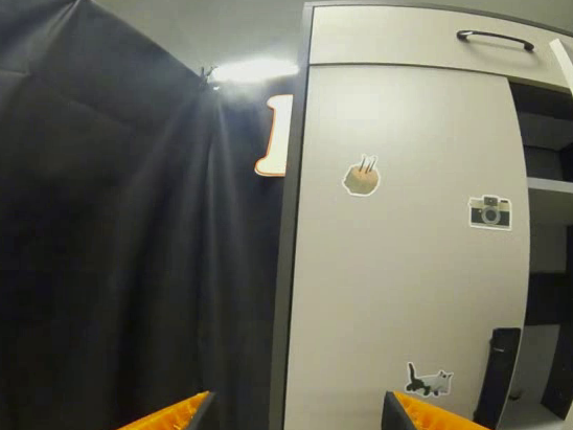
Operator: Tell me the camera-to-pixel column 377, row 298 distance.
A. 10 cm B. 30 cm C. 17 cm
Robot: B.
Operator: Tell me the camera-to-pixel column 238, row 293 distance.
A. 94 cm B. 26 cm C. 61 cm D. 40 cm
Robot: A.
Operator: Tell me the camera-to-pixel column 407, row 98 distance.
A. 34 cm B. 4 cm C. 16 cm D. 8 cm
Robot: A.
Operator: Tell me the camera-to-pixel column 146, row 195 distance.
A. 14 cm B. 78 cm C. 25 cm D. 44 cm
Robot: B.
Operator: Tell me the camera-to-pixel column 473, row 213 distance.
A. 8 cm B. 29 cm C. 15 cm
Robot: B.
